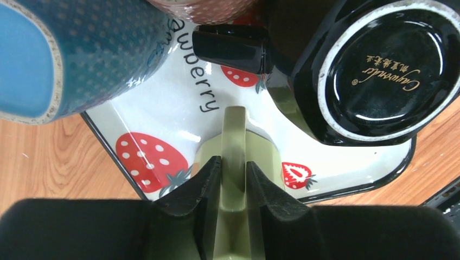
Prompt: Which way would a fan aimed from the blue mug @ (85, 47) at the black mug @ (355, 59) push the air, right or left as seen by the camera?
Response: right

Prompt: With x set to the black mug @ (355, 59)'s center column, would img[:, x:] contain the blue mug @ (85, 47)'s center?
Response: no

